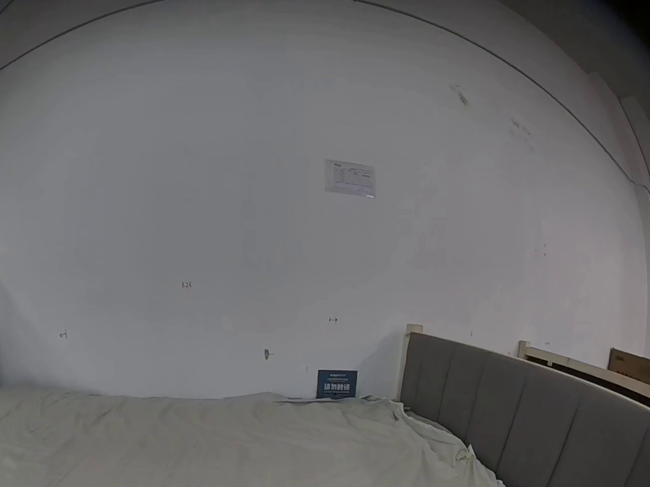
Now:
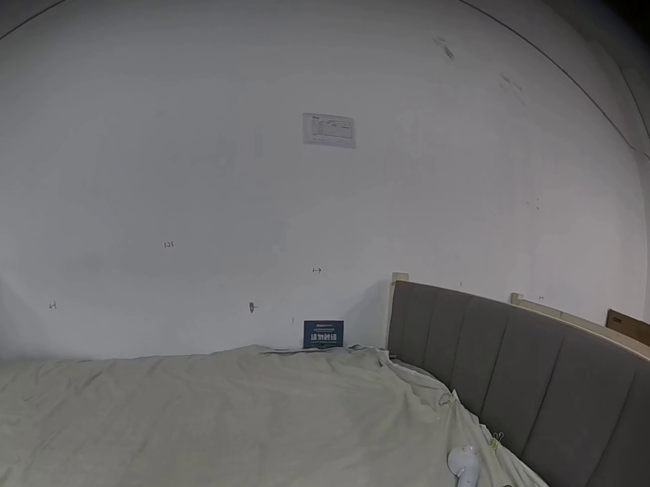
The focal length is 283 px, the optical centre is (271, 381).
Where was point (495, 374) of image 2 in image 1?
[512, 430]
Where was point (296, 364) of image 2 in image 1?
[311, 415]
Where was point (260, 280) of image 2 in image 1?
[276, 327]
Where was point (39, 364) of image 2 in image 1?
[45, 393]
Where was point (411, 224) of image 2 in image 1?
[426, 275]
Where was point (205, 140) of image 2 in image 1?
[229, 181]
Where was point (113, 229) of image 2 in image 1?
[131, 263]
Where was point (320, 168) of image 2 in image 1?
[340, 216]
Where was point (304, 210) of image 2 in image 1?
[323, 259]
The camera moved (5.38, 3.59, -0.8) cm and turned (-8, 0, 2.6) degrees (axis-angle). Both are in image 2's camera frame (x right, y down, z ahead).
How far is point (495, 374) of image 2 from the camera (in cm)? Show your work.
Match in image 1: (512, 430)
Lens distortion: too large to triangulate
Depth by eye ~ 50.6 cm
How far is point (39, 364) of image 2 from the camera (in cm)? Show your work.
Match in image 1: (45, 393)
Lens distortion: too large to triangulate
Depth by eye ~ 105.6 cm
